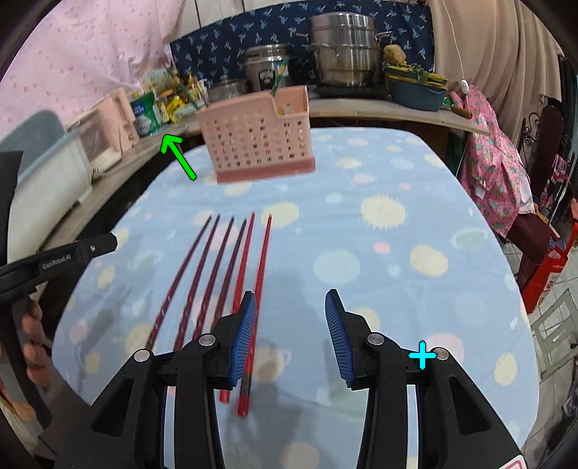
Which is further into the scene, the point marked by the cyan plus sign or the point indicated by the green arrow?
point indicated by the green arrow
